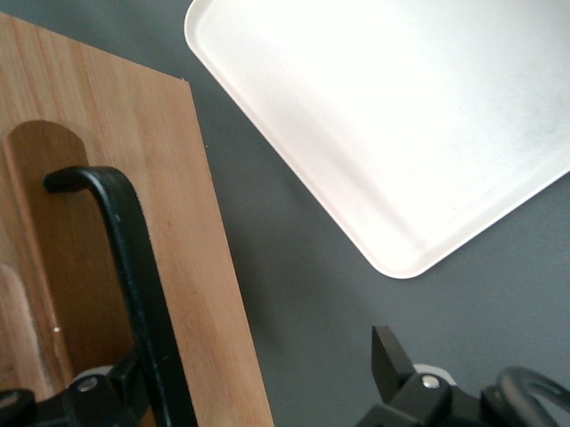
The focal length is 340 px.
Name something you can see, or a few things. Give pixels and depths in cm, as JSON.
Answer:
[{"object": "handle", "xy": [134, 268], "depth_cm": 10.8}]

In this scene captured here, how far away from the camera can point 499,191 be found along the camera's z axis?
0.304 m

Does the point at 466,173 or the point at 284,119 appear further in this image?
the point at 284,119

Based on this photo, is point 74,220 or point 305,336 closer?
point 74,220

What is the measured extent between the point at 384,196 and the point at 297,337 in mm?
197

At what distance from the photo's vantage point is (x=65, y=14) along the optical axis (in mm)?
481

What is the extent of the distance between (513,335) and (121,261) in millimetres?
348

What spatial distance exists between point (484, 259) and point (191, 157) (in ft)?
0.902

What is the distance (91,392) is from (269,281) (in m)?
0.322

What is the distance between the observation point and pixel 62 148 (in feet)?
0.457

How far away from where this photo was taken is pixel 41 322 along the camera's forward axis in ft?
0.391

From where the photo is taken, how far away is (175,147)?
0.651ft

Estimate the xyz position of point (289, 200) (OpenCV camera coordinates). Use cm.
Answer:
(0.0, -1.5, 38.8)

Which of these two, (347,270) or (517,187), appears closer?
(517,187)

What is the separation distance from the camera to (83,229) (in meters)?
0.138

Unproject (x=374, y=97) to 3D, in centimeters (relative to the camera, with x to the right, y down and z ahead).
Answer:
(8.4, -11.4, 33.5)

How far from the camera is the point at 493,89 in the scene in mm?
295

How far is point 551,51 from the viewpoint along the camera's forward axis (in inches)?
10.88
